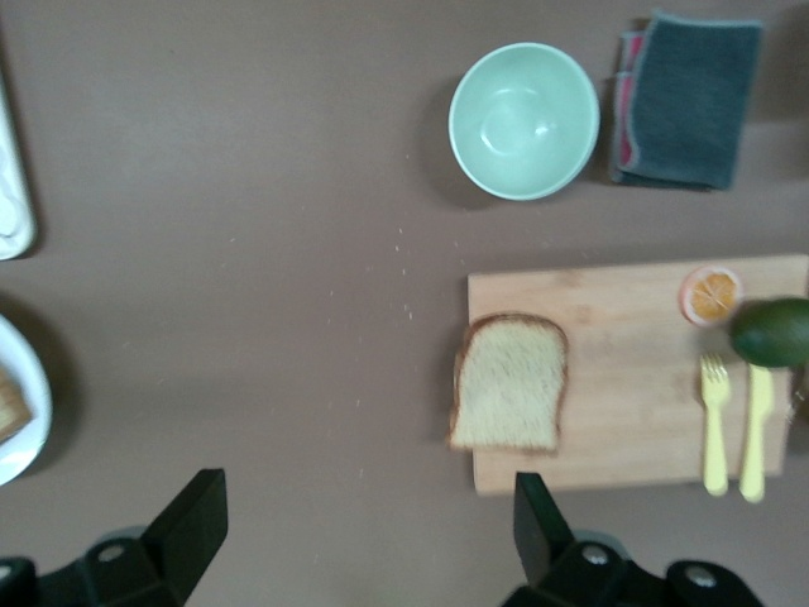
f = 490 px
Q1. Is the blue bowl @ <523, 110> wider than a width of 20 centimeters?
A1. no

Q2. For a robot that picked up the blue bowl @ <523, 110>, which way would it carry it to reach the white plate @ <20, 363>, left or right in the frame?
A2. left

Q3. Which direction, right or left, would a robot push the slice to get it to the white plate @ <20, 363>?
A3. left

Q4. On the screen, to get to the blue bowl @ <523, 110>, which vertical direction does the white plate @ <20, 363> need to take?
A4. up

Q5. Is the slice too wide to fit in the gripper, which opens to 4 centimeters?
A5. yes

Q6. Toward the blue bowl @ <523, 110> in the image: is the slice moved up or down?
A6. up

